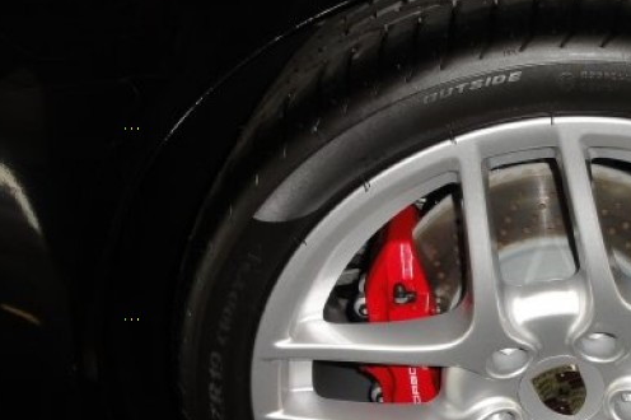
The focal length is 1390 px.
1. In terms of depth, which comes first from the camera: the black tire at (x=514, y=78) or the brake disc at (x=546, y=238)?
The nearer one is the black tire.
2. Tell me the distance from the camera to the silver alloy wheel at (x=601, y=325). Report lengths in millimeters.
About 1118 millimeters from the camera.
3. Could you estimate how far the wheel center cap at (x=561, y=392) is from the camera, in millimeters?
1183 millimeters from the camera.
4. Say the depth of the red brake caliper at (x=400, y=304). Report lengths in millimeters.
It's about 1218 millimeters away.
